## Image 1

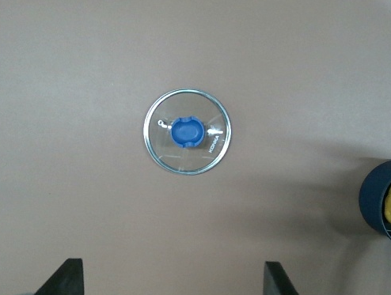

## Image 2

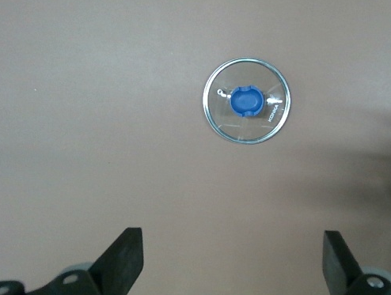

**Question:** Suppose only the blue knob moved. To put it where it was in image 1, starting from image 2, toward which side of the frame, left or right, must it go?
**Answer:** left

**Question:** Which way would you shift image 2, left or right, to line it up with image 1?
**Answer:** left

